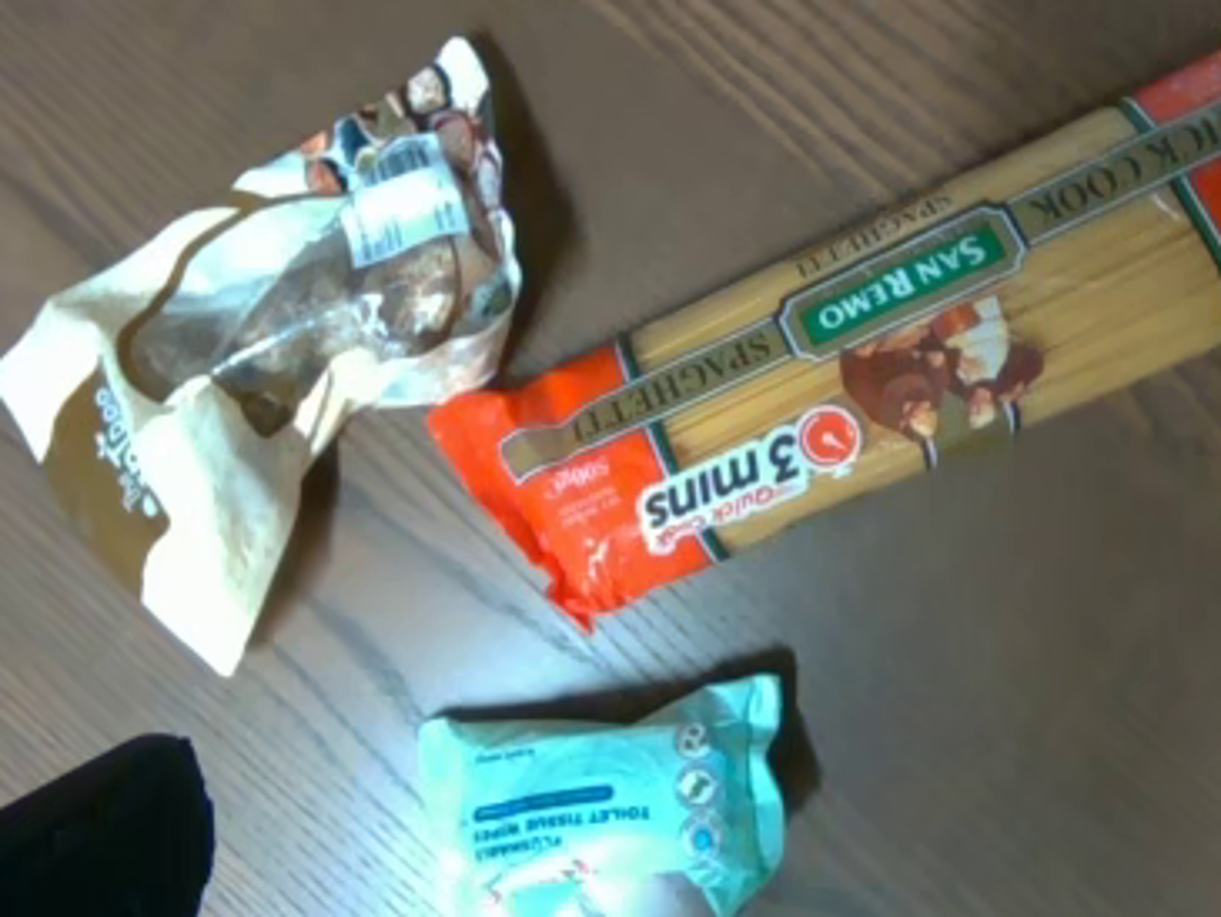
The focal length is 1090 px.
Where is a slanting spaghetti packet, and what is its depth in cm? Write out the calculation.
Location: (1179, 225)
Endpoints: (877, 217), (983, 441)
Apparent span = √((983 − 877)² + (441 − 217)²) = 248 px
True span ≈ 8.1 cm
Depth = focal length × true span ÷ apparent span = 1090 × 8.1 ÷ 248 = 35.6 cm
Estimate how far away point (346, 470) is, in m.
0.402
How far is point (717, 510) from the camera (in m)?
0.344
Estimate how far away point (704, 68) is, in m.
0.387
